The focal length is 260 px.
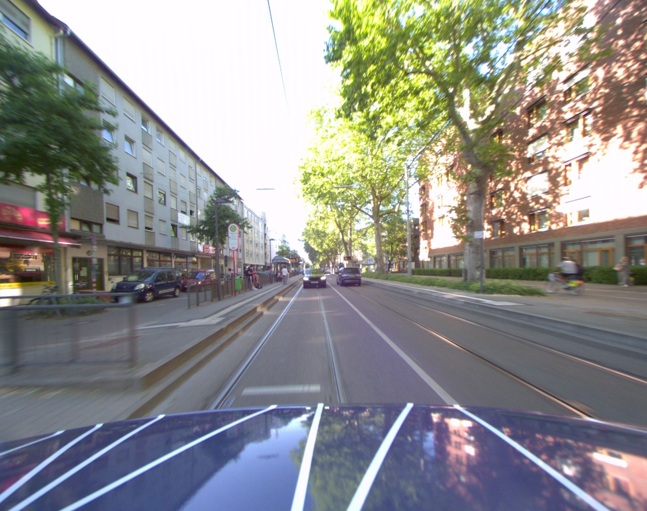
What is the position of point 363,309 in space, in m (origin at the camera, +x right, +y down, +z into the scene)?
(1.66, 2.27, 10.92)

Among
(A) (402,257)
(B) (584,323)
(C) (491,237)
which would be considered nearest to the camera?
(B) (584,323)

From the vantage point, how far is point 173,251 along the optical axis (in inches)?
913

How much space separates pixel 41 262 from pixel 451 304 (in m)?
19.8

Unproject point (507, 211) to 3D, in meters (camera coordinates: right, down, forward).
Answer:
(18.11, -4.24, 26.60)

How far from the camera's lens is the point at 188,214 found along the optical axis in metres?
29.0

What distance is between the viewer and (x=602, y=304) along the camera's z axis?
10270mm

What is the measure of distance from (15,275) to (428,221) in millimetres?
45642

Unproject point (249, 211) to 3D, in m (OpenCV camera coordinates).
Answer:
(-15.60, -8.97, 55.94)

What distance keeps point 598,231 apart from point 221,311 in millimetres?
24202

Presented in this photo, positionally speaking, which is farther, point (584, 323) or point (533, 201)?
point (533, 201)

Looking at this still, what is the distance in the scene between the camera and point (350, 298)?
1518 centimetres

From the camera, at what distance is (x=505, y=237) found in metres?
26.8

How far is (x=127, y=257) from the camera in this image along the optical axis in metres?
19.4

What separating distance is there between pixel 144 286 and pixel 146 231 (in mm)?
10324

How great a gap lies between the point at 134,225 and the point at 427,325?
22.1m

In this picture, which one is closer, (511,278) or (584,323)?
(584,323)

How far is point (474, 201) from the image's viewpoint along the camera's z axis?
1368 cm

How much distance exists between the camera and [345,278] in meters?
22.5

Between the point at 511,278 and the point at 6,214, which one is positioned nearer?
the point at 6,214

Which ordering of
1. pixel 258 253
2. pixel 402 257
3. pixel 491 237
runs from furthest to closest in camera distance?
1. pixel 402 257
2. pixel 258 253
3. pixel 491 237

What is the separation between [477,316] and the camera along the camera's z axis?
7.99 m

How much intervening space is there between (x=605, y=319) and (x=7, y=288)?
21.6m
